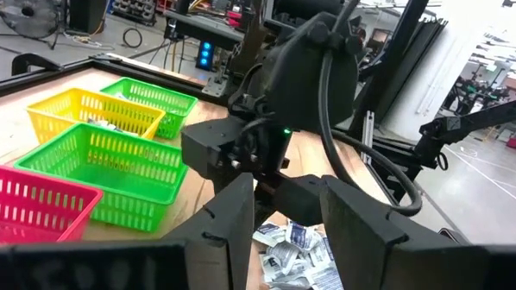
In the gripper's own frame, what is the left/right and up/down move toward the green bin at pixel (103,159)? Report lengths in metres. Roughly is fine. left by 0.23, down by 0.10
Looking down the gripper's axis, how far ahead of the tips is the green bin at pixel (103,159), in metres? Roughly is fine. 0.25
